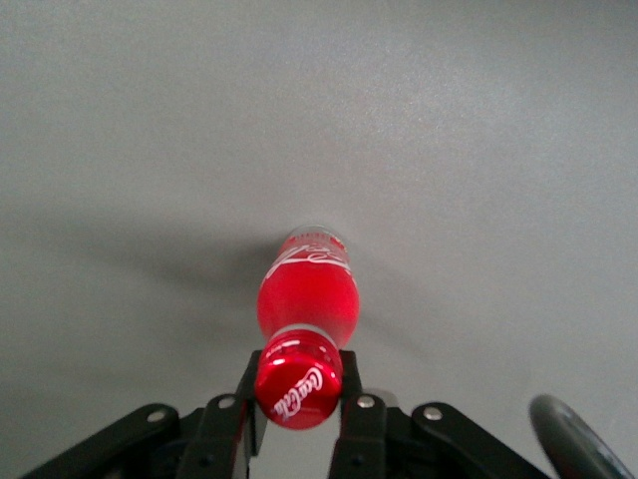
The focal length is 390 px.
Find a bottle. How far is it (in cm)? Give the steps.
Pixel: (309, 294)
Edge pixels: (261, 326), (354, 328)
Size in pixels = √((354 - 261)² + (328 - 326)²) = 93 px
Real size ≈ 4.1 cm
Distance from the camera = focal length × real size / size in pixels = 390 × 4.1 / 93 = 17.2 cm
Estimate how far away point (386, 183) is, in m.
0.28
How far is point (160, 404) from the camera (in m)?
0.11
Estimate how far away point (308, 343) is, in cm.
11.7
